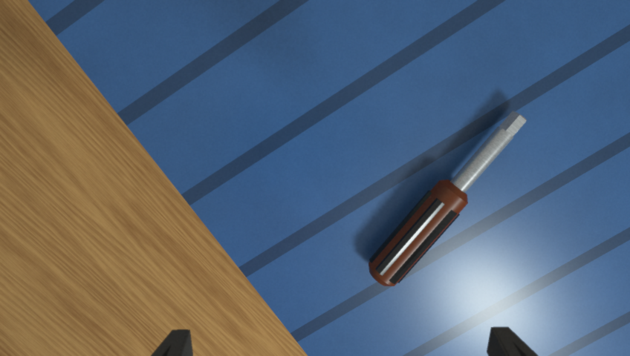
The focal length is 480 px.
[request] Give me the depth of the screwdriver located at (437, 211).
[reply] 23.2 cm.
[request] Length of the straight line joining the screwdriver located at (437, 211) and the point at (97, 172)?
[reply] 16.8 cm.
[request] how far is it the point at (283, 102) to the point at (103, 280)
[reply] 13.6 cm.
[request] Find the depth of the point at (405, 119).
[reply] 23.7 cm.
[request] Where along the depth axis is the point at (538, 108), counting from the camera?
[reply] 23.8 cm.
